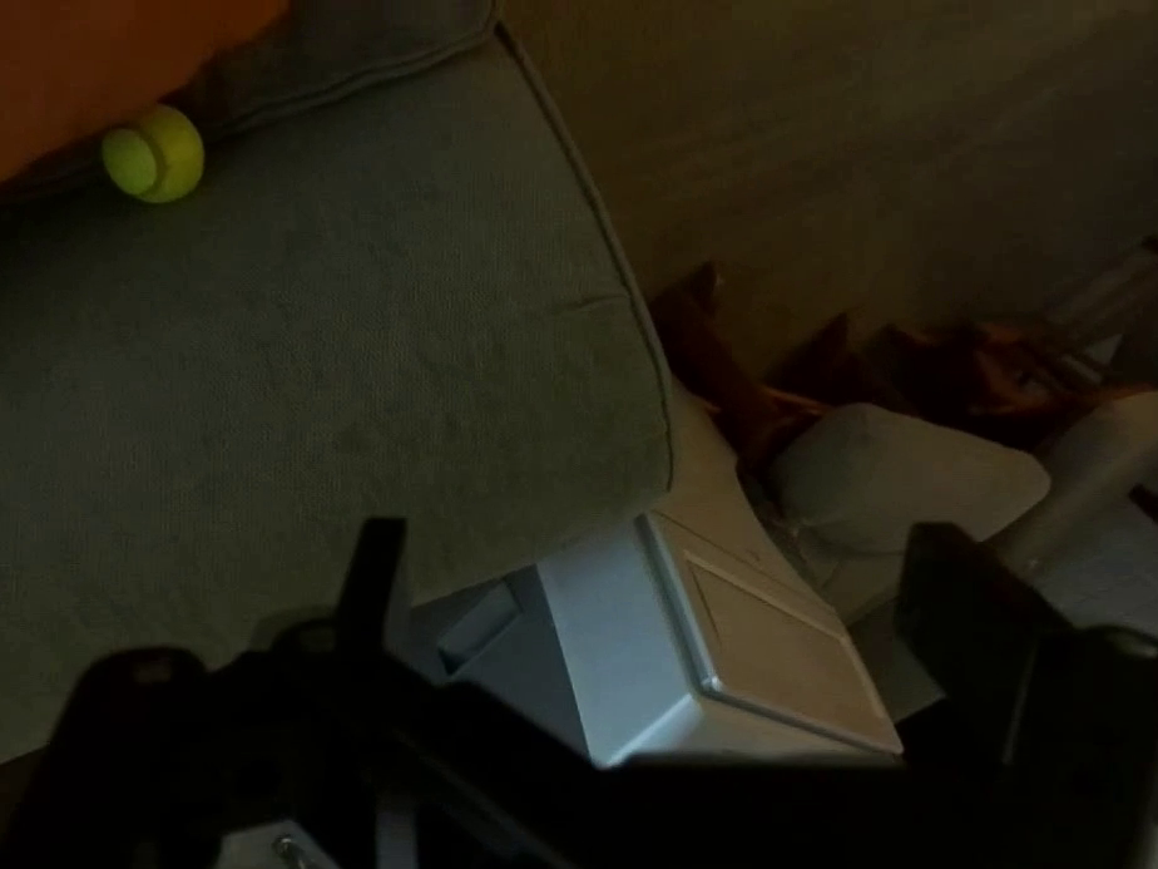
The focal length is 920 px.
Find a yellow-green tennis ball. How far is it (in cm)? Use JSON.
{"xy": [156, 146], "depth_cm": 55.2}
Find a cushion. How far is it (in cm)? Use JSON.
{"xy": [880, 472], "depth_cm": 109.9}
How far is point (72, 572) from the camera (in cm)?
55.1
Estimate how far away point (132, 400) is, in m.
0.55
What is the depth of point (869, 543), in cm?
120.3
